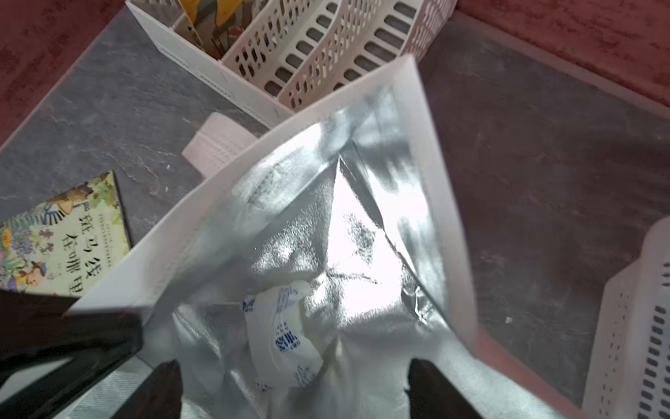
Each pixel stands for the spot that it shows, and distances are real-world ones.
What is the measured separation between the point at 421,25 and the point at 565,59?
0.796 ft

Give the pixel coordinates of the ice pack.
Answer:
(283, 337)

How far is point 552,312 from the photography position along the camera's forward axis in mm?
387

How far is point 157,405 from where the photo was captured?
0.078m

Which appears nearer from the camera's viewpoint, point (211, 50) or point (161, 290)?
point (161, 290)

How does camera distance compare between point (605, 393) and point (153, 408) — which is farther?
point (605, 393)

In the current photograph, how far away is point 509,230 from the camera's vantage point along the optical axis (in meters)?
0.406

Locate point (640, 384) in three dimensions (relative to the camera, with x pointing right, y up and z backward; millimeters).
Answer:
(210, -112, -278)

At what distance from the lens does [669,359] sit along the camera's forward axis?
0.374 metres

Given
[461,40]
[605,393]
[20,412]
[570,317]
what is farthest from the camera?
[461,40]

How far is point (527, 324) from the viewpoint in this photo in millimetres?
385

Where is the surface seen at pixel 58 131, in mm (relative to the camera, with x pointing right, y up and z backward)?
(-398, 104, -438)

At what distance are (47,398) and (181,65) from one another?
44.6 centimetres

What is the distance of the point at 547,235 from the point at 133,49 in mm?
586

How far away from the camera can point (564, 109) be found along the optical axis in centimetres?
43.8

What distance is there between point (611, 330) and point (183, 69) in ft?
1.800

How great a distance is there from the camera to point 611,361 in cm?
32.5

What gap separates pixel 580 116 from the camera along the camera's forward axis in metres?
0.435
